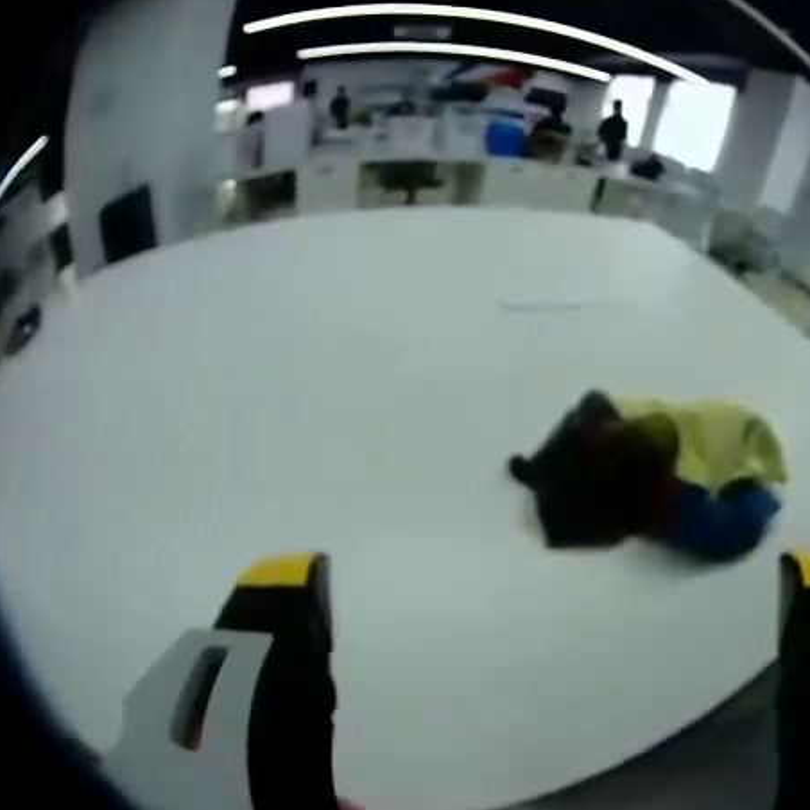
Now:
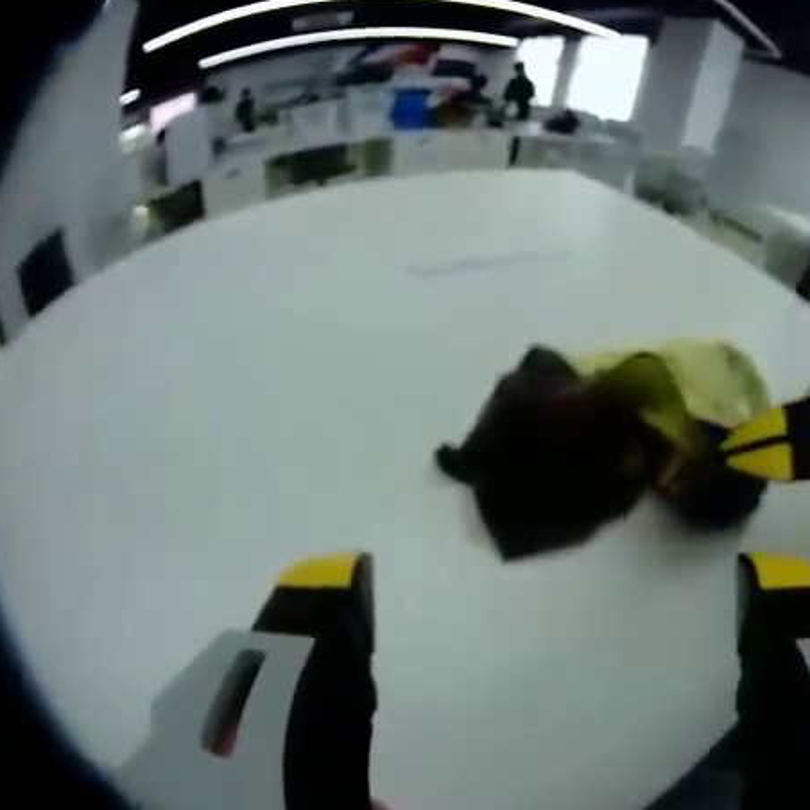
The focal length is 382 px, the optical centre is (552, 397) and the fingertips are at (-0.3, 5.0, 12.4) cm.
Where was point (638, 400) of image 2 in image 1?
[666, 445]
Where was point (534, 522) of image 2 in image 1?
[585, 524]
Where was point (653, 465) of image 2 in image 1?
[680, 496]
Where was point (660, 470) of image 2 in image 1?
[679, 499]
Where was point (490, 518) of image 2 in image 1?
[545, 517]
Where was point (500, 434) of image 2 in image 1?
[562, 453]
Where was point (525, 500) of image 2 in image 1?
[576, 506]
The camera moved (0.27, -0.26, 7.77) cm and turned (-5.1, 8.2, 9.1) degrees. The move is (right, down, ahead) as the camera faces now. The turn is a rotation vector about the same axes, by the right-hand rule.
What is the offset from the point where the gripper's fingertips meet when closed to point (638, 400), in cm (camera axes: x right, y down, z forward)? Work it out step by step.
In image 1: (666, 445)
Lens distortion: too large to triangulate
Estimated depth: about 23.6 cm
Right of the camera = (x - centre x) * depth / focal length = (638 - 552) * 23.6 / 382 = 5.3 cm
Down from the camera = (y - centre y) * depth / focal length = (400 - 397) * 23.6 / 382 = 0.2 cm
Offset = (right, down, depth) - fingertips = (5.3, 0.2, 23.6) - (-0.3, 5.0, 12.4) = (5.6, -4.8, 11.2) cm
Between the fingers? no
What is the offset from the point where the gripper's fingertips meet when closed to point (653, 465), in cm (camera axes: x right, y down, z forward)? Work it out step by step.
In image 1: (680, 496)
Lens distortion: too large to triangulate
Estimated depth: about 24.1 cm
Right of the camera: about 6.6 cm
Down from the camera: about 4.4 cm
Offset = (right, down, depth) - fingertips = (6.6, 4.4, 24.1) - (-0.3, 5.0, 12.4) = (6.9, -0.6, 11.7) cm
Between the fingers? no
